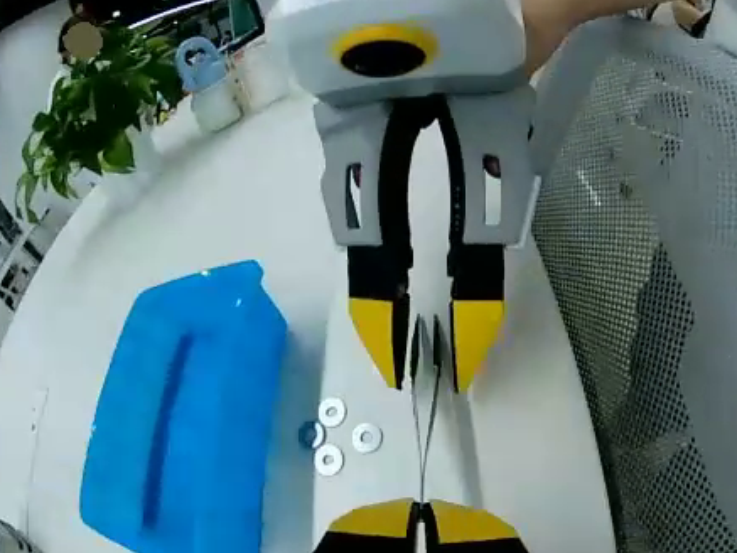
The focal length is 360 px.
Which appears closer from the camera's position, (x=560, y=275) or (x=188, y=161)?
(x=560, y=275)

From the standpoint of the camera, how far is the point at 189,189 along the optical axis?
1.503 ft

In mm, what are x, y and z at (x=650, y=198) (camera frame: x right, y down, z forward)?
(137, -45, 134)

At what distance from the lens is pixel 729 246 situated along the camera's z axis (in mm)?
85

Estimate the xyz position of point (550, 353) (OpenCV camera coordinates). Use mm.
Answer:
(95, 39, 165)

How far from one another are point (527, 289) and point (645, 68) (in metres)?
0.16

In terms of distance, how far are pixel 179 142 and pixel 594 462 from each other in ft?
2.89

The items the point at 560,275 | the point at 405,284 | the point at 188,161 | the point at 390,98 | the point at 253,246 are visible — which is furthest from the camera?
the point at 188,161

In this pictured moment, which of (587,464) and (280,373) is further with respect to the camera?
(280,373)

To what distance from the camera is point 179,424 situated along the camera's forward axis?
20.2 cm

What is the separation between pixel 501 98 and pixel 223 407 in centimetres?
17.2

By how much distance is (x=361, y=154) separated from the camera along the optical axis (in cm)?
13.5

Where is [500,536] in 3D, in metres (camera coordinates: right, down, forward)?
(0.030, 0.063, 0.065)

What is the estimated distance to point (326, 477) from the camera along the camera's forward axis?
0.519ft

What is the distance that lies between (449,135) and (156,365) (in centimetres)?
23.6

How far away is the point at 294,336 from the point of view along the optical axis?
0.734 feet

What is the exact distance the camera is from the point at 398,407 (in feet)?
0.56

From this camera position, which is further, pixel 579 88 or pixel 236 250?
pixel 236 250

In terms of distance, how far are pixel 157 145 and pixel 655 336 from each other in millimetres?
1049

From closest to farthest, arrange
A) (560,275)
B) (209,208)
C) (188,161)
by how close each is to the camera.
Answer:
1. (560,275)
2. (209,208)
3. (188,161)

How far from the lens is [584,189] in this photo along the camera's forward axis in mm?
186

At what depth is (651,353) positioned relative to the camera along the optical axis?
0.13 metres

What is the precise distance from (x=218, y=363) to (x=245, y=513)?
0.11m
